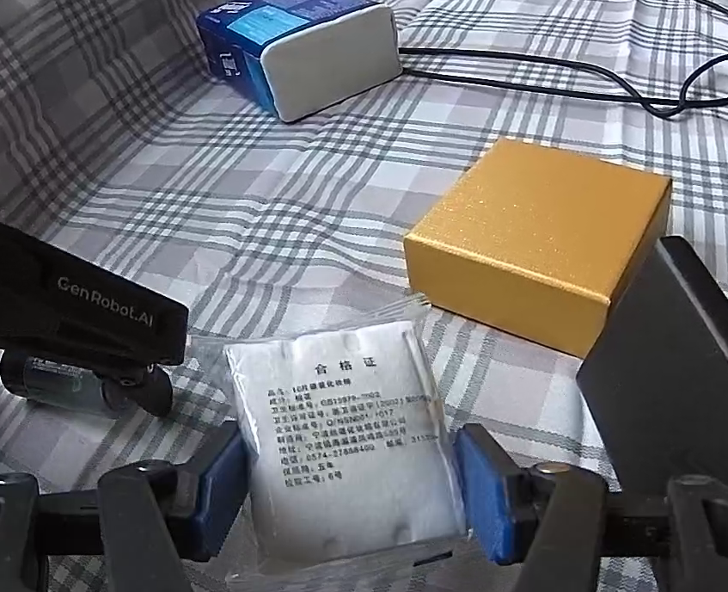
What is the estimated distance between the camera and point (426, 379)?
13.9 centimetres

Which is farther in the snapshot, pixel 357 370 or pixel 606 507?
pixel 357 370

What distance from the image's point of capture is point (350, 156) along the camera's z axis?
372 millimetres

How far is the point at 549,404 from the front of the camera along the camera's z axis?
22.1 centimetres

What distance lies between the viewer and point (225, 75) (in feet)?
1.630

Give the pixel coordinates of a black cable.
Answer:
(607, 70)

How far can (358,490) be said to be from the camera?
0.126 meters

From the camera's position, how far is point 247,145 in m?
0.415

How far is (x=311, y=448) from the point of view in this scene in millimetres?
129

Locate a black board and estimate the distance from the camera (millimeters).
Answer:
[709,379], 151 millimeters

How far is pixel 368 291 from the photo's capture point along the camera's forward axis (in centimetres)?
27.7

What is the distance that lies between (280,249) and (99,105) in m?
0.225

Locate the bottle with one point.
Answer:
(58, 385)

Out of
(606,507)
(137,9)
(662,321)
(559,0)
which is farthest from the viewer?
(559,0)

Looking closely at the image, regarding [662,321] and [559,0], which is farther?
[559,0]

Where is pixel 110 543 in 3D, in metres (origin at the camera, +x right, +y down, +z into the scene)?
(-0.031, 0.030, 0.070)

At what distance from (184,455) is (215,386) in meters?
0.035

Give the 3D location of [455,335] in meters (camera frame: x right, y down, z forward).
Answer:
(0.036, 0.015, 0.253)

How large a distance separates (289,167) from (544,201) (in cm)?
17.8

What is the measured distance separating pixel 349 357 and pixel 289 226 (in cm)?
19.8

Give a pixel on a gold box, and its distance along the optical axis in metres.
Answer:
(537, 242), 0.235 metres
